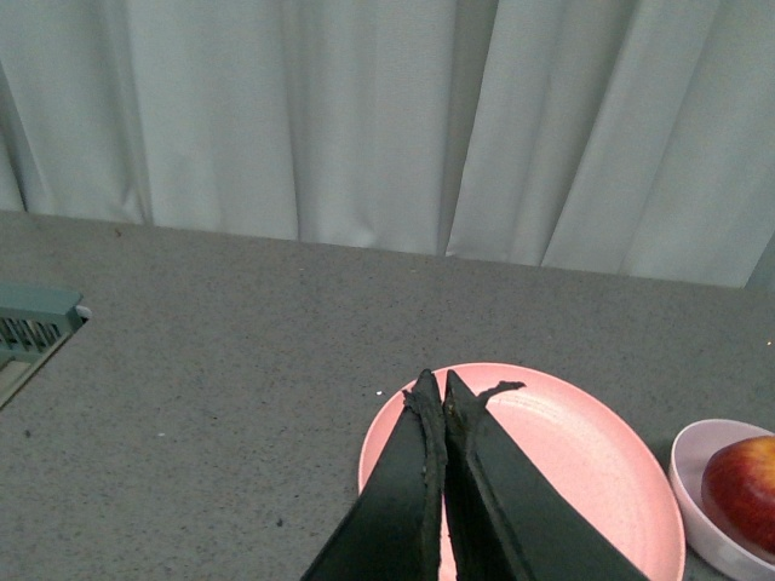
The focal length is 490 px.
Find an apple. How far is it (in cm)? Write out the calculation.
Pixel: (739, 477)
Edges: (738, 442), (738, 542)
Span in the image = 542 − 442 = 100 px
Real span ≈ 6.5 cm
Depth = focal length × real span ÷ span in the image = 490 × 6.5 ÷ 100 = 31.9 cm
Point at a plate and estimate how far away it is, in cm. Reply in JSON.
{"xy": [590, 454], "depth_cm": 39.3}
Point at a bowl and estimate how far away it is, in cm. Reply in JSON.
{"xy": [706, 436], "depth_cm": 38.2}
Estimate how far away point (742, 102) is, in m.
0.500
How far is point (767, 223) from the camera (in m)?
0.575
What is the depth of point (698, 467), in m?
0.380
